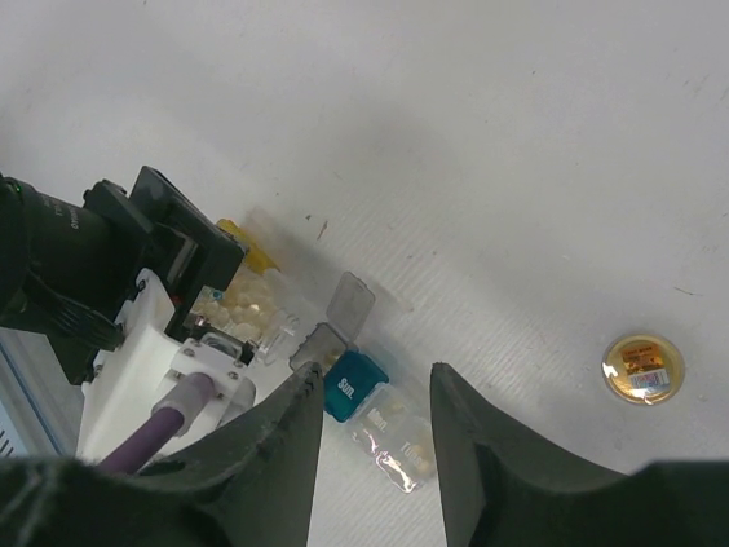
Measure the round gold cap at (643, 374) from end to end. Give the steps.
Physical size ≈ 3.6 cm
Edge pixels: (643, 334), (643, 404)
Size in pixels = 404 - 334 = 70 px
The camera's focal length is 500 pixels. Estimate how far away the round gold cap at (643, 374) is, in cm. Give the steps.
Distance from the camera = focal length × physical size / size in pixels = 500 × 3.6 / 70 = 25.7 cm
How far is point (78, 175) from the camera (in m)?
0.471
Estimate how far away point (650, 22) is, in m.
0.300
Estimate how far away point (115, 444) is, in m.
0.168
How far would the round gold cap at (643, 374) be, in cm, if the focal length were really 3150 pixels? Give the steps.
Distance from the camera = focal length × physical size / size in pixels = 3150 × 3.6 / 70 = 162.0 cm
